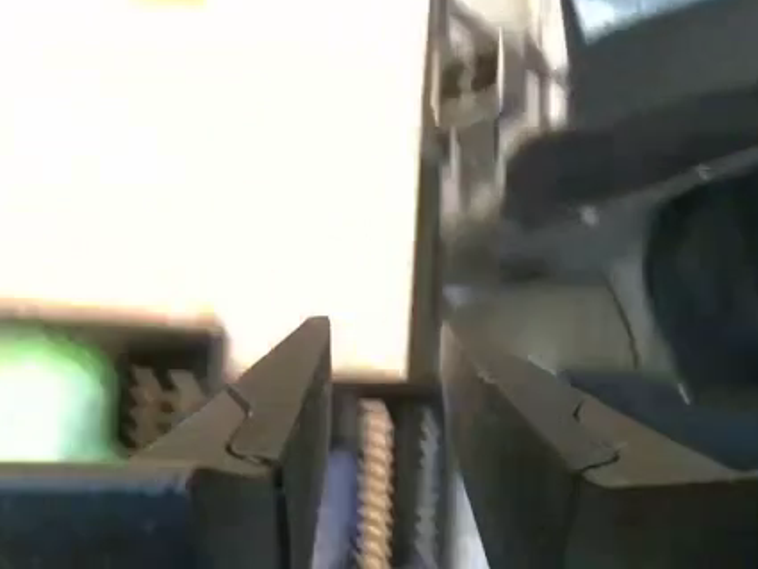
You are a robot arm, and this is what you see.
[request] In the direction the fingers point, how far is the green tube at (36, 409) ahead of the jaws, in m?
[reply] ~0.041 meters
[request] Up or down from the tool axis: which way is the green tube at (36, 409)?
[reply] down
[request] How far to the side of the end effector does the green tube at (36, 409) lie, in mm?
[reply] 94 millimeters to the left
